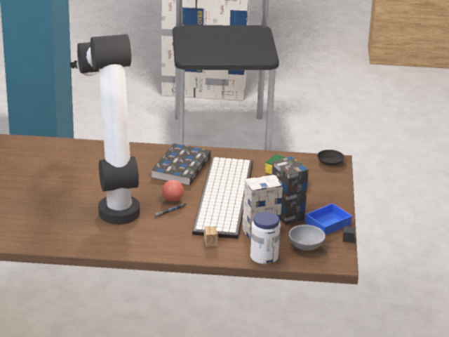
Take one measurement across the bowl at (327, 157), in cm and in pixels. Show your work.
Physical size: about 8.2 cm
Edges: (318, 157), (344, 157)
Apparent size = 344 - 318 = 26 px
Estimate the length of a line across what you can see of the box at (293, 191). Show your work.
Physical size: about 18.8 cm
Edges: (287, 157), (299, 220)
Apparent size = sqrt((299 - 287)^2 + (220 - 157)^2) = 64 px
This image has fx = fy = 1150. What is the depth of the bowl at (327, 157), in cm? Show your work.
Depth = focal length * physical size / apparent size = 1150 * 8.2 / 26 = 362.7 cm
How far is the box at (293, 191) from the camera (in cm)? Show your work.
Depth = focal length * physical size / apparent size = 1150 * 18.8 / 64 = 337.8 cm
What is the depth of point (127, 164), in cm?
322.0
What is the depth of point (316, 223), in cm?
326.6
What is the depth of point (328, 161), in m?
3.622
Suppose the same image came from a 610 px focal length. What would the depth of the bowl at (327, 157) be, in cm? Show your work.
Depth = focal length * physical size / apparent size = 610 * 8.2 / 26 = 192.4 cm
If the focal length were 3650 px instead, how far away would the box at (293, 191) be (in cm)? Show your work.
Depth = focal length * physical size / apparent size = 3650 * 18.8 / 64 = 1072.2 cm
